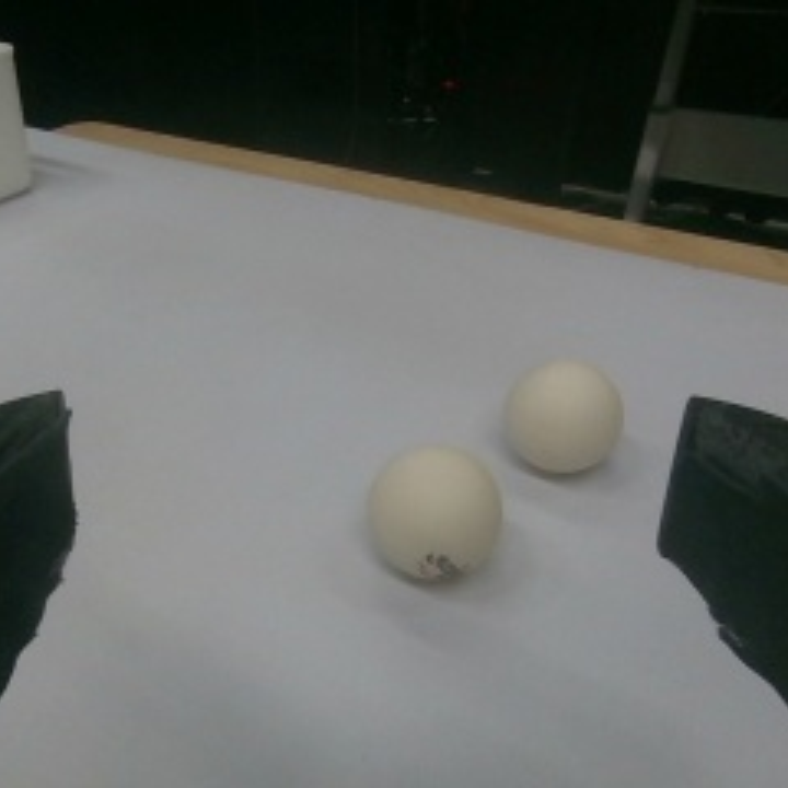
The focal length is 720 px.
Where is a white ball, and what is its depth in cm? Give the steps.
Pixel: (431, 500)
Edge pixels: (369, 513), (500, 513)
Apparent size = 500 - 369 = 131 px
True size: about 3.8 cm
Distance = focal length * true size / apparent size = 720 * 3.8 / 131 = 20.9 cm
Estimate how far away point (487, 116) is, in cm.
211.9
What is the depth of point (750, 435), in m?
0.078
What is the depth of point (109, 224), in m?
0.462
